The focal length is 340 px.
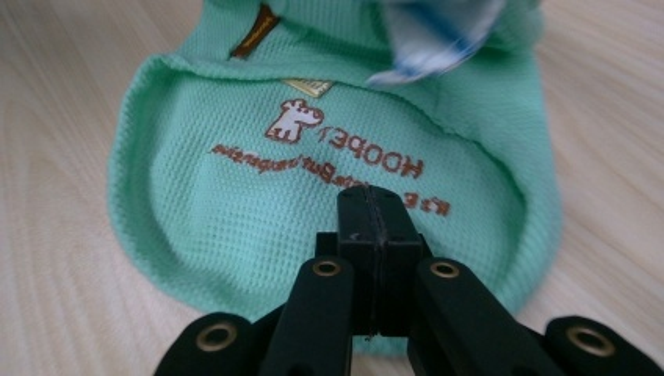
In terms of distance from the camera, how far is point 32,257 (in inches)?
5.13

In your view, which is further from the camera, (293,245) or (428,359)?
(293,245)

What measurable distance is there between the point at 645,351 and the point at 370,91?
13.1 centimetres

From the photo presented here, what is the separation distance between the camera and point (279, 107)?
0.15 m

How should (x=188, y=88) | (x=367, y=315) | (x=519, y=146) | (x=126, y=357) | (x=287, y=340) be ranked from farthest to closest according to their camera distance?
(x=188, y=88) > (x=519, y=146) > (x=126, y=357) > (x=367, y=315) > (x=287, y=340)

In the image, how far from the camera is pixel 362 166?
13.8 cm

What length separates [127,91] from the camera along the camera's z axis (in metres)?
0.15

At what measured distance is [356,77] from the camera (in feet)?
0.51

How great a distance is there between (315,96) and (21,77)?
0.16 m

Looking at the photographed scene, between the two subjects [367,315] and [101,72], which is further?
[101,72]

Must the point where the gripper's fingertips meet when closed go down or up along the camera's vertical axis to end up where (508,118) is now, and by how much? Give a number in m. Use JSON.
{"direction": "up", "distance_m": 0.035}

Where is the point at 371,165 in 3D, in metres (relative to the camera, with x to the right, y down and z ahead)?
(0.016, -0.009, 0.137)

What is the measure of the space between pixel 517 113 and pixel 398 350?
109 mm

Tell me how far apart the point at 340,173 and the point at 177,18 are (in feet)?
0.44

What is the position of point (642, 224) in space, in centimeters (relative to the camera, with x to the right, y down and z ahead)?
(11.1, 1.3, 12.0)

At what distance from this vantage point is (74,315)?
119mm

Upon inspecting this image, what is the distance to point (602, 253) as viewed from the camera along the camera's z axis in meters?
0.12

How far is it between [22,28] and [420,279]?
0.842ft

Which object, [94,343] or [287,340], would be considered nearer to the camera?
[287,340]

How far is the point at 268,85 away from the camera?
0.16m

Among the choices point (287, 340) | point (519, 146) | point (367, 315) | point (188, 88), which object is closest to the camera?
point (287, 340)

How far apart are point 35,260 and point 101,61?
0.10m

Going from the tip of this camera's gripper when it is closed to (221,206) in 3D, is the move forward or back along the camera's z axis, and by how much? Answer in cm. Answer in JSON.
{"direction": "forward", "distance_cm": 2.2}

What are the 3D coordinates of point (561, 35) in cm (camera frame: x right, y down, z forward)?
(11.0, -7.3, 16.2)

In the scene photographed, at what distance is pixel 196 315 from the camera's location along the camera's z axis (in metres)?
0.12

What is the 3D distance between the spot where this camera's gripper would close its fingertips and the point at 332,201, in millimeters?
19

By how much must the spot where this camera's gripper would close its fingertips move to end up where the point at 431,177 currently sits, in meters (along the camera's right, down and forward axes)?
(0.030, -0.010, 0.021)
